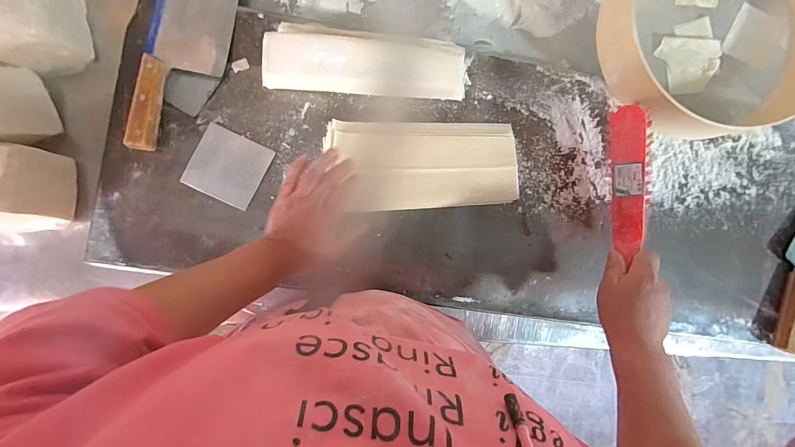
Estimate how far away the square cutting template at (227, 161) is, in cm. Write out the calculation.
Edge pixels: (194, 150), (260, 183)
Physical size ≈ 9.5 cm
Apparent size = √((260 - 194)² + (183 - 150)²) = 74 px
Focal length ≈ 360 px
Distance = focal length × physical size / apparent size = 360 × 9.5 / 74 = 46.2 cm
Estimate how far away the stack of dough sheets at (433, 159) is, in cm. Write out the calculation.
Edge pixels: (323, 149), (517, 155)
Physical size ≈ 26.3 cm
Apparent size = √((517 - 323)² + (155 - 149)²) = 194 px
Distance = focal length × physical size / apparent size = 360 × 26.3 / 194 = 48.8 cm
